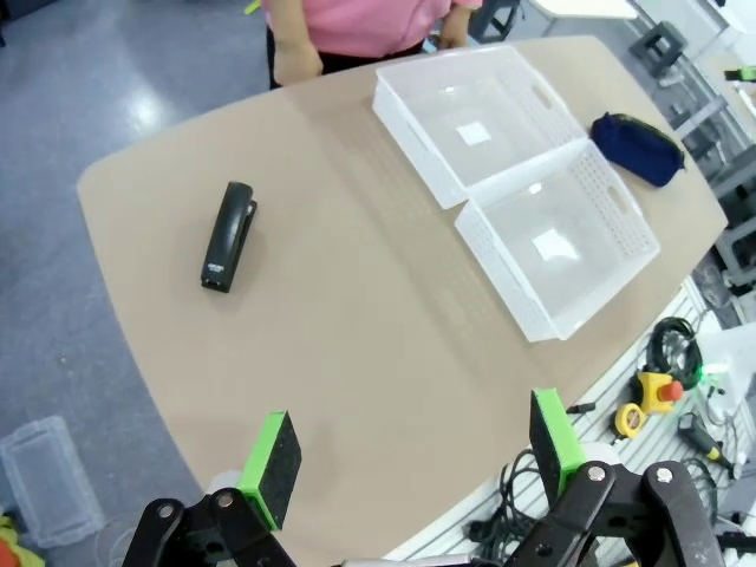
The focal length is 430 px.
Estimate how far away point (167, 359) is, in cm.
42.7
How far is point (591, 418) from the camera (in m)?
0.694
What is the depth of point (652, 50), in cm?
271.4
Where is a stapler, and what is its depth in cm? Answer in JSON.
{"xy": [227, 234], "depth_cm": 43.7}
